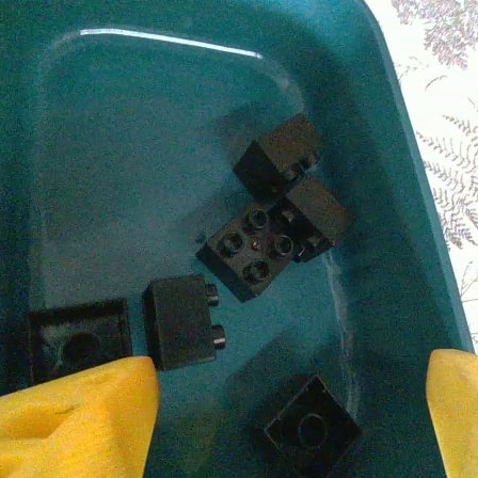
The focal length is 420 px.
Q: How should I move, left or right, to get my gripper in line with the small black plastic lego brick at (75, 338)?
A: left
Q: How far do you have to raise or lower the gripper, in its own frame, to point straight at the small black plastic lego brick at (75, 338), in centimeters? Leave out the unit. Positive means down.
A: 2.5
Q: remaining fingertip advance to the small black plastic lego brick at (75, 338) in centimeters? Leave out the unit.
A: 3.9
